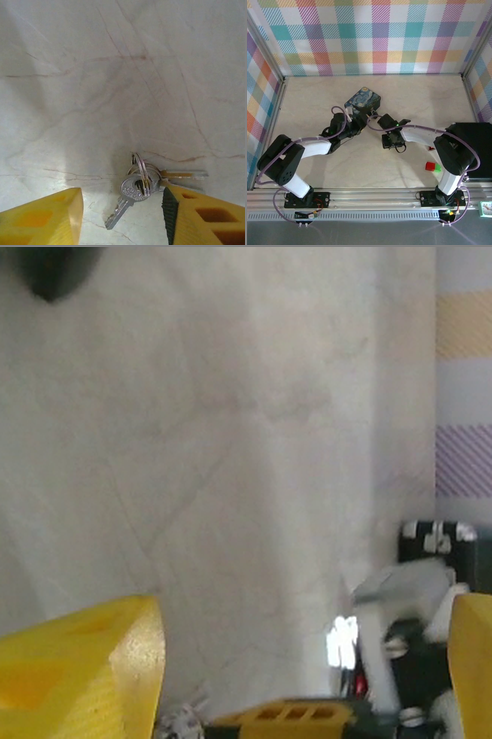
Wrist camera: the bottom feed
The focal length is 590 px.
In the gripper's forward direction, the gap from the tips to the padlock at (x=70, y=249) measures 10.1 cm.
For the TCP to aim directly at the padlock at (x=70, y=249), the required in-plane correction is 6.6 cm to the left and 4.0 cm up.
